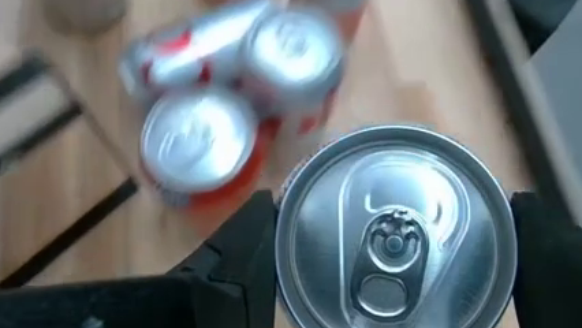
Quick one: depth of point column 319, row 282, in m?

~0.091 metres

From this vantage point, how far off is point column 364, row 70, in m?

~0.362 metres

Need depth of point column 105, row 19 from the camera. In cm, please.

~37.6 centimetres

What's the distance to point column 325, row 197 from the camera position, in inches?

~3.7 inches

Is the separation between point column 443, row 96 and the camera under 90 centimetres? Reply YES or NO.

YES

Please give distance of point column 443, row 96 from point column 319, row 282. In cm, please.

~29.7 centimetres

